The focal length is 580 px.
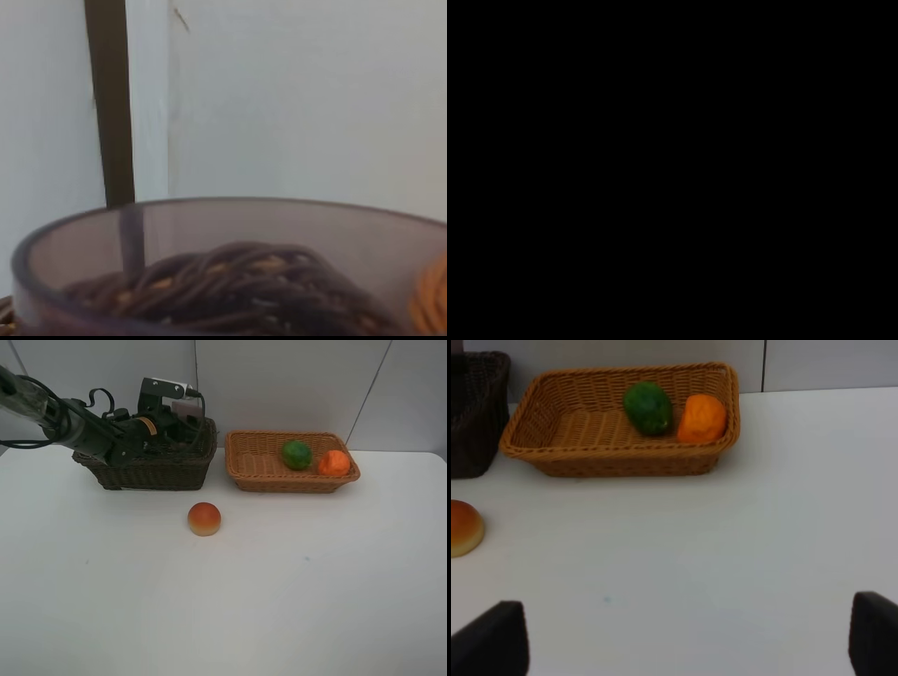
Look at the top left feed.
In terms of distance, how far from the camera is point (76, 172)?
240mm

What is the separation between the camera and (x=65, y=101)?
0.226 meters

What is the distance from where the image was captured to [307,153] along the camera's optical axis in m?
0.279

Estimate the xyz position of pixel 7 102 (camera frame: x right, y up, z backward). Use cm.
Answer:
(-8.0, 2.4, -21.8)

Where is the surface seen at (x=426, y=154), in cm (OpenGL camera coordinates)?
(10.8, 0.7, -31.1)

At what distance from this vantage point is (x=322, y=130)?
0.903ft

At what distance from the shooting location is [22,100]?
0.722ft

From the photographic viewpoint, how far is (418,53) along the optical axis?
27.2cm

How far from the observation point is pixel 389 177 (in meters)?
0.309

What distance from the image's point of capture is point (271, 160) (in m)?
0.270

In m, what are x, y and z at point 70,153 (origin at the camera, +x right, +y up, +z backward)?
(-0.061, 0.006, -0.235)

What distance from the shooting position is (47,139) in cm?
22.9
